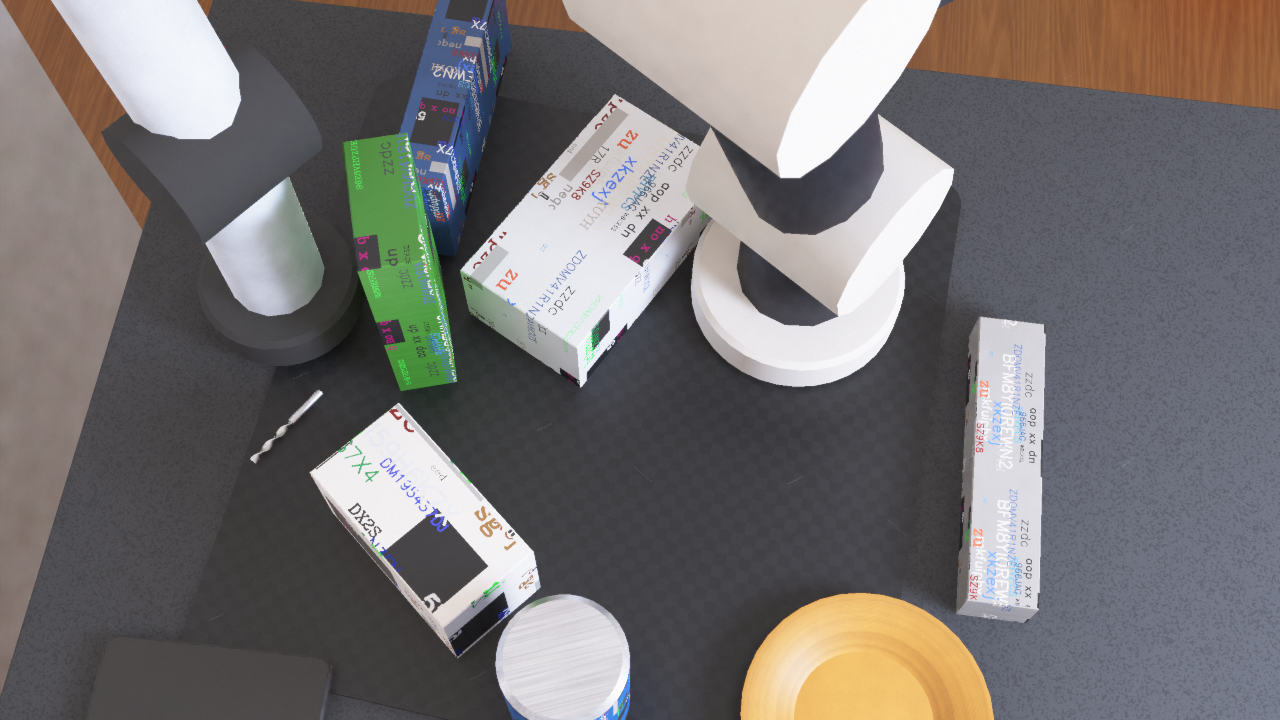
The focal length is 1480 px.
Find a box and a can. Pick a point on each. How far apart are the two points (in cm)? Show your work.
Box: at (589, 242), depth ≈ 96.8 cm
Can: at (564, 662), depth ≈ 81.0 cm
Offset in the image plane ≈ 24.3 cm
Depth offset = 96.8 − 81.0 = 15.8 cm
Total distance = √(offset in the image plane² + depth offset²) = √(24.3² + 15.8²) = 29.0 cm
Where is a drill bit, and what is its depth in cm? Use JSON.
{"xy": [291, 421], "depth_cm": 98.0}
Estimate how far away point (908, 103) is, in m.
1.094
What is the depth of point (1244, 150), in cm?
107.9
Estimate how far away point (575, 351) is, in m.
0.943
